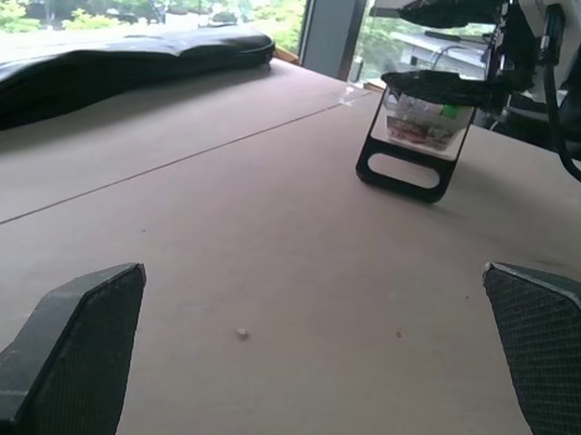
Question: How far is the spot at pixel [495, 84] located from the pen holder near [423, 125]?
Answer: 57 millimetres

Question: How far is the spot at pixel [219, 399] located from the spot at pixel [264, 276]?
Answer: 89 millimetres

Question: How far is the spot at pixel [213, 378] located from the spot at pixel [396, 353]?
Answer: 88 millimetres

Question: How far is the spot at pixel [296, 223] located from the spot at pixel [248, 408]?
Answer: 157 millimetres

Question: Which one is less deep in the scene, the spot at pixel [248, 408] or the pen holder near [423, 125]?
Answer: The spot at pixel [248, 408]

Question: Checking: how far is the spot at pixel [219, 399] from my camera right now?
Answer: 190 millimetres

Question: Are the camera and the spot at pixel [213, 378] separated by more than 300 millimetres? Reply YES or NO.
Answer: NO

